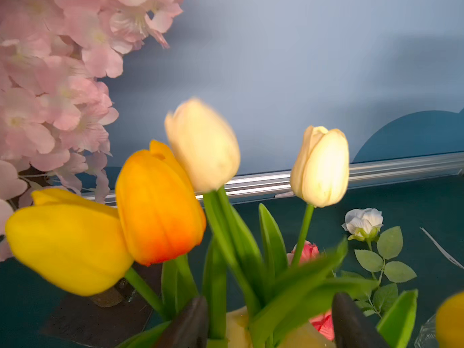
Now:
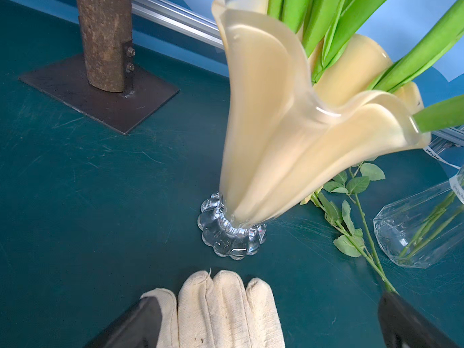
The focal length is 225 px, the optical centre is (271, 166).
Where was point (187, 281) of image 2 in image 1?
out of view
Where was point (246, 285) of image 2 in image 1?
out of view
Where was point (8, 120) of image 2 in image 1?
out of view
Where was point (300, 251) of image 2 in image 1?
out of view
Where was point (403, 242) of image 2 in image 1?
out of view
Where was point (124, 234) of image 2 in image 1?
out of view
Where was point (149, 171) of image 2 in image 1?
out of view
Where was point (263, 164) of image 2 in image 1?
out of view
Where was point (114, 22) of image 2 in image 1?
hidden
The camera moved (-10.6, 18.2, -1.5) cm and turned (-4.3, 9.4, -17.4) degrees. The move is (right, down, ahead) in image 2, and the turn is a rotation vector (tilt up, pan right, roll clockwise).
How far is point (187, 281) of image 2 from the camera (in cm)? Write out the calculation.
In image 1: out of view, so can't triangulate
Depth by eye: about 21.9 cm
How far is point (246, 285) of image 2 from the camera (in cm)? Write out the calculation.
In image 1: out of view, so can't triangulate
Depth by eye: about 25.0 cm
